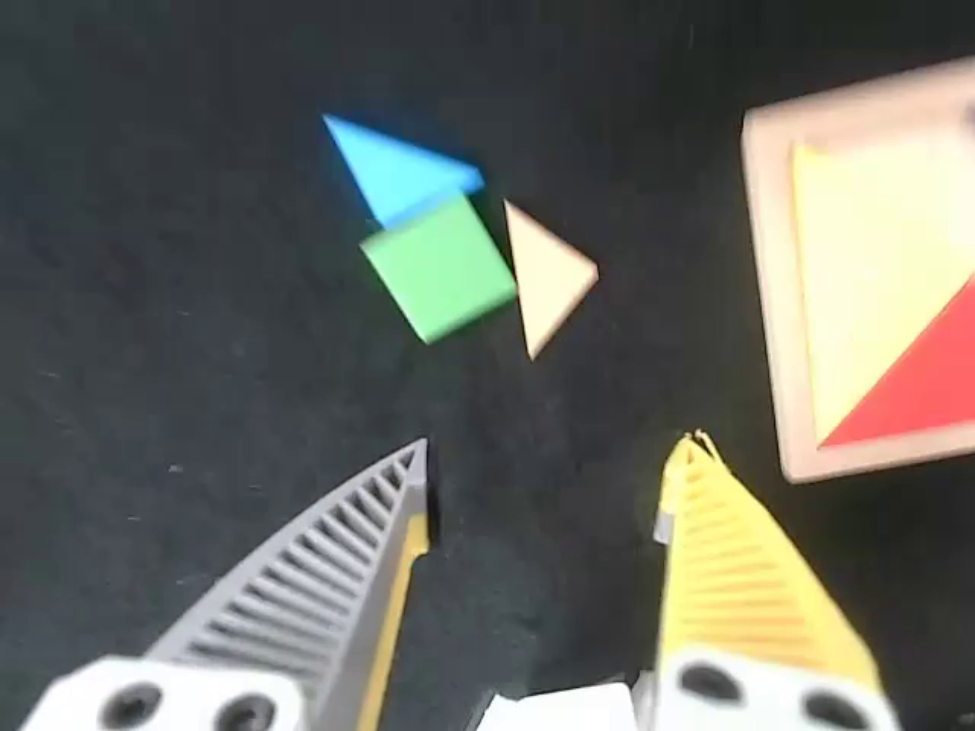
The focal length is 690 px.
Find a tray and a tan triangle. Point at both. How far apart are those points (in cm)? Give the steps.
Tray: at (770, 305), depth ≈ 21.1 cm
Tan triangle: at (547, 282), depth ≈ 21.0 cm
Offset across the image ≈ 6.8 cm
Depth offset = 21.1 - 21.0 = 0.1 cm
Total distance = √(offset across the image² + depth offset²) = √(6.8² + 0.1²) = 6.8 cm
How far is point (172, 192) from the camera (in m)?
0.209
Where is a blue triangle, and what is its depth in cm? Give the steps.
Location: (399, 165)
Edge pixels: (378, 221), (406, 142)
Apparent span = √((406 - 378)² + (221 - 142)²) = 84 px
Physical span ≈ 2.4 cm
Distance = focal length × physical span / apparent span = 690 × 2.4 / 84 = 19.7 cm
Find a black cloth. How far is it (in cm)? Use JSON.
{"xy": [183, 381], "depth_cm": 22.9}
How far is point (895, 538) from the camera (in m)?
0.242
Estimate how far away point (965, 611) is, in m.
0.253
